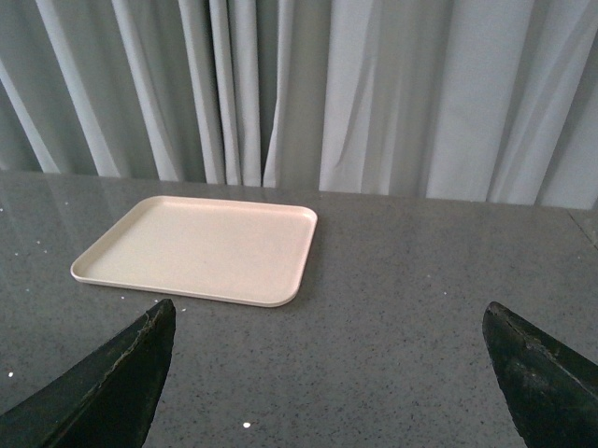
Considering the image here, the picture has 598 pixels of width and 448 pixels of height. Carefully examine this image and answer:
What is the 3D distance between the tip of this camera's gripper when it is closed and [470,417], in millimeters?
297

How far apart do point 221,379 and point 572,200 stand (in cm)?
61.5

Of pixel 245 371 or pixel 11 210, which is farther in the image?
pixel 11 210

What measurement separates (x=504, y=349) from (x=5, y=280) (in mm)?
593

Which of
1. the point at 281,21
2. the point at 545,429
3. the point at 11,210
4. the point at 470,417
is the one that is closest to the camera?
the point at 545,429

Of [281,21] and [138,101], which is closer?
[281,21]

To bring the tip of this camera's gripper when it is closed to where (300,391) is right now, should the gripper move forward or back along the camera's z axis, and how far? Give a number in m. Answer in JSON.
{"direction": "forward", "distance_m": 0.244}

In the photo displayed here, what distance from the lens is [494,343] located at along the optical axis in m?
0.09

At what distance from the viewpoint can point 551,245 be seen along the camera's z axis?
540mm

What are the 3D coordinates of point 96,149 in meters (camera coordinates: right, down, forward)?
(-0.400, -0.156, 0.730)

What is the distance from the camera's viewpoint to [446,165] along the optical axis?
0.61 m

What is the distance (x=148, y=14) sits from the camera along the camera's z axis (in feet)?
1.91

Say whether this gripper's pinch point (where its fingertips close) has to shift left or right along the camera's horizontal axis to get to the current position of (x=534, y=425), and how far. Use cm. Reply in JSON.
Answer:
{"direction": "right", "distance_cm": 4.4}

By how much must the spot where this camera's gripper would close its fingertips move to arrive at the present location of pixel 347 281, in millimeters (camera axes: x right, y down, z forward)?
(53, 45, 375)

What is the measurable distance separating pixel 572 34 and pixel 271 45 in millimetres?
401

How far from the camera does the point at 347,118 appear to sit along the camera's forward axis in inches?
22.92

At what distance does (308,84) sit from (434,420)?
0.50m

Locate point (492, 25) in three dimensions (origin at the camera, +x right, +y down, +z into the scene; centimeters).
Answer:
(25.2, -26.4, 47.9)

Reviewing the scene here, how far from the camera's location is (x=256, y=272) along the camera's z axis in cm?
49.3

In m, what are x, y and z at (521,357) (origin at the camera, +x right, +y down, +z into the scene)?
(0.050, 0.029, 0.083)

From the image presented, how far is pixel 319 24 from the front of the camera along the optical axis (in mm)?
544

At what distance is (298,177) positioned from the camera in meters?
0.70

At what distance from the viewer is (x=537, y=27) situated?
1.574 feet

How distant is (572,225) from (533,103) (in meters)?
0.21

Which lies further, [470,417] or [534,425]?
[470,417]

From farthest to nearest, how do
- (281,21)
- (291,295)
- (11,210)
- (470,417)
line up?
(11,210)
(281,21)
(291,295)
(470,417)

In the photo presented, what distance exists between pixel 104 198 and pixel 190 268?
30.5 centimetres
